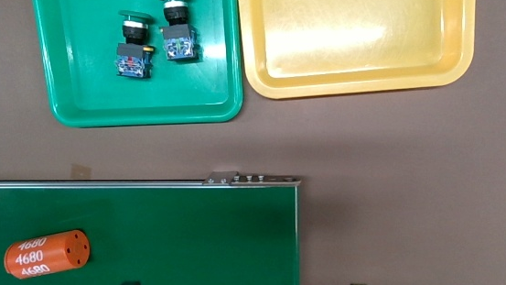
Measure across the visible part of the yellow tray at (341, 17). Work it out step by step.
Actual span ~ 26.6 cm
Edge pixels: (241, 20), (474, 20)
Span in the image = 474 - 241 = 233 px
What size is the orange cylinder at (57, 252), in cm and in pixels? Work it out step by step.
Actual span ~ 10.0 cm
Edge pixels: (5, 263), (89, 246)
Span in the image = sqrt((89 - 5)**2 + (263 - 246)**2) = 86 px
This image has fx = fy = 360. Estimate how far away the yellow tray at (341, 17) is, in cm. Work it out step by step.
Depth = focal length * actual span / span in the image = 360 * 26.6 / 233 = 41.1 cm
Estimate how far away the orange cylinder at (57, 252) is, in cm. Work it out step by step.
Depth = focal length * actual span / span in the image = 360 * 10.0 / 86 = 41.9 cm
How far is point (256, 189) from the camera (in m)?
0.410
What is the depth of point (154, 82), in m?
0.463
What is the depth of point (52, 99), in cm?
45.3
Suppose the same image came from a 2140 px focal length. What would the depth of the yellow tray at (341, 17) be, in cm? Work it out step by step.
Depth = focal length * actual span / span in the image = 2140 * 26.6 / 233 = 244.3 cm
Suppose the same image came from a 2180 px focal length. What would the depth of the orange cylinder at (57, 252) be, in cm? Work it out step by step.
Depth = focal length * actual span / span in the image = 2180 * 10.0 / 86 = 253.5 cm
